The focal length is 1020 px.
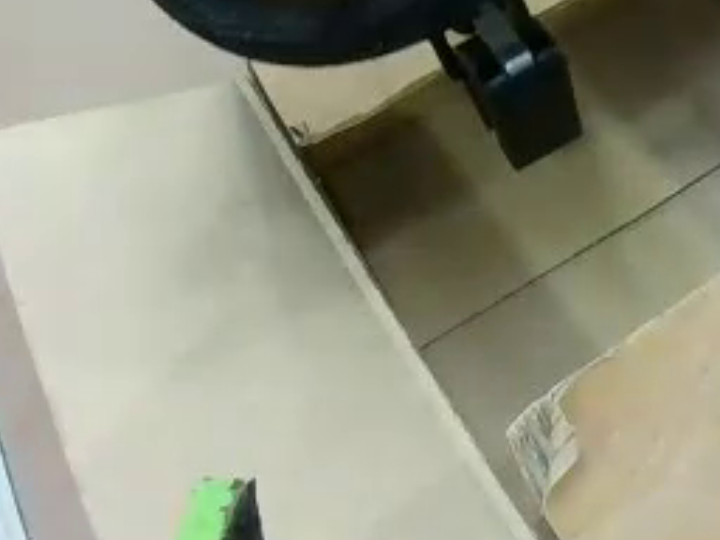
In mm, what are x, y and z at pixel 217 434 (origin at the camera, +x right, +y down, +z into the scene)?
(-49, 56, 342)

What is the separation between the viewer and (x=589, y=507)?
273 millimetres

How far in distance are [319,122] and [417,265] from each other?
9.6 cm

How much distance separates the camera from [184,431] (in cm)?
34.2

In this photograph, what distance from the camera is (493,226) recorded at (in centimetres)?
49.5

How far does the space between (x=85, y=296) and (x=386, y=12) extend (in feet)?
0.58

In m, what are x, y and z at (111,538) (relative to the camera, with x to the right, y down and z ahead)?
(-0.080, 0.085, 0.310)

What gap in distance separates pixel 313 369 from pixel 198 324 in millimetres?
46

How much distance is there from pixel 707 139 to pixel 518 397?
0.534 feet

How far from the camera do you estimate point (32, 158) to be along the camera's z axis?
0.41m

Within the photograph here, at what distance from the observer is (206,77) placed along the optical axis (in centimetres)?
60.9

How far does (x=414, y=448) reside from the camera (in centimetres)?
34.2

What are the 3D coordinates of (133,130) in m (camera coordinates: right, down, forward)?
(-0.099, -0.059, 0.432)

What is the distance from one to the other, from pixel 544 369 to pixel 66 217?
0.22 metres

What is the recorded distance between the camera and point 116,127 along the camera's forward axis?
43.2 cm

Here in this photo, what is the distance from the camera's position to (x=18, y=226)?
386mm

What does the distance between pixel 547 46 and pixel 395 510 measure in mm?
156

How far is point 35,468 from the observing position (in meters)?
0.51
